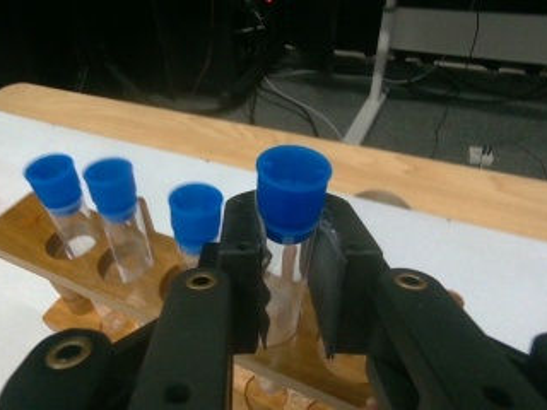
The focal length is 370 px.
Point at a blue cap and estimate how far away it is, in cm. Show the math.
Pixel: (294, 168)
Opposite edges: (294, 146), (294, 243)
Size in the image = 243 - 146 = 97 px
Physical size ~ 1.9 cm
Distance = focal length * physical size / size in the image = 370 * 1.9 / 97 = 7.2 cm
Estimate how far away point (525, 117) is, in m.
1.479
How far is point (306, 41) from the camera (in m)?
1.699
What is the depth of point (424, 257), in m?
0.245
